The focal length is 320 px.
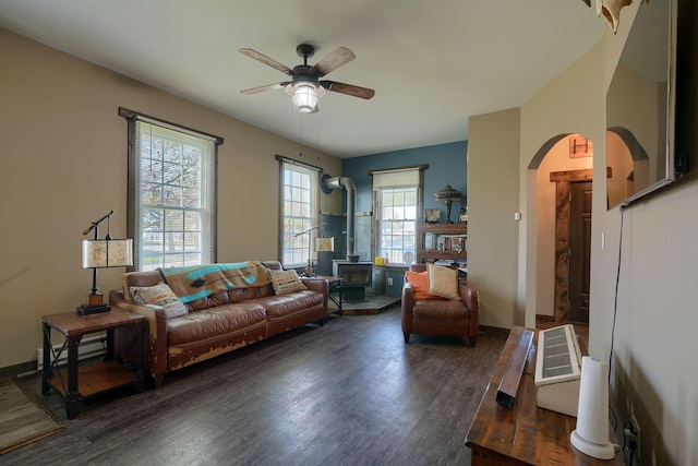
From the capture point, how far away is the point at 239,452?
6.08 feet

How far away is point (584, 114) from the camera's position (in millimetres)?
2910

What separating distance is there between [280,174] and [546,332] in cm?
434

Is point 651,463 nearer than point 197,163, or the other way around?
point 651,463

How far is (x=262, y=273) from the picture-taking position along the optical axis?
4.30 meters

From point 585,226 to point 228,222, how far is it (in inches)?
197

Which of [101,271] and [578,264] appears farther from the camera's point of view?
[578,264]

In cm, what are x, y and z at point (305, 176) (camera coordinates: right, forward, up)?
(-80, 593, 105)

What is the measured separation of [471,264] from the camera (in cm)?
439

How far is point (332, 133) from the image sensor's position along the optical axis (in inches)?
205

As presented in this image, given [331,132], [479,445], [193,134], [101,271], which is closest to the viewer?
[479,445]

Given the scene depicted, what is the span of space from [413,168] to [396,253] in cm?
165

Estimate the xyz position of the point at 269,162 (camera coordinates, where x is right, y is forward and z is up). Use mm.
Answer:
(-1254, 5070, 1124)

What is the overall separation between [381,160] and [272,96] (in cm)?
301

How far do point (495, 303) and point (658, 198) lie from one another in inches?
129

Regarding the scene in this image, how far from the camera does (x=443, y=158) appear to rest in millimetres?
5691

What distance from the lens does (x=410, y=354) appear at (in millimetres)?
3404

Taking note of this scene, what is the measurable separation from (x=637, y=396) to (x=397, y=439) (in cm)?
126

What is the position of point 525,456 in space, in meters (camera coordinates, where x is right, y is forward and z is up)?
(0.55, 1.00, -0.70)

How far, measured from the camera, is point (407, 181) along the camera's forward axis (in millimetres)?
6070

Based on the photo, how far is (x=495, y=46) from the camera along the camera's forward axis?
2744 mm

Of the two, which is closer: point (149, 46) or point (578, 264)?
point (149, 46)

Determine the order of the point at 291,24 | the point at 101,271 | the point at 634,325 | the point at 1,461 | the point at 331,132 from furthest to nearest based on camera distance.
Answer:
the point at 331,132 → the point at 101,271 → the point at 291,24 → the point at 1,461 → the point at 634,325
